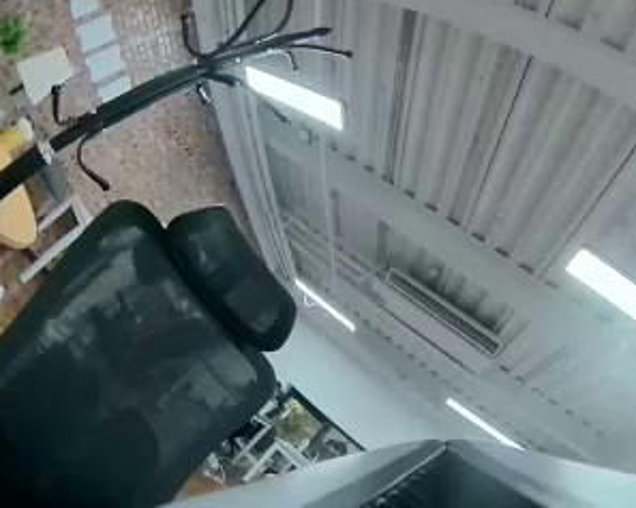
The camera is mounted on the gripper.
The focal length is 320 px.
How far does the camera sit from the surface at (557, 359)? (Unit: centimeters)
The camera is 232.9 centimeters from the surface at (557, 359).
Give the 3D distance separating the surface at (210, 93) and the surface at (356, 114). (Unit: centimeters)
Estimated: 159.0 centimeters.
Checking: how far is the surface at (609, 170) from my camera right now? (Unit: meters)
Roughly 1.257 meters from the viewpoint.
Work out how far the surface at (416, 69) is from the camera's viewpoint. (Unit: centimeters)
The surface at (416, 69) sits about 195.0 centimeters away.
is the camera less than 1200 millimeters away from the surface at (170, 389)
Yes
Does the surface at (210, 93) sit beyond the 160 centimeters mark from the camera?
Yes
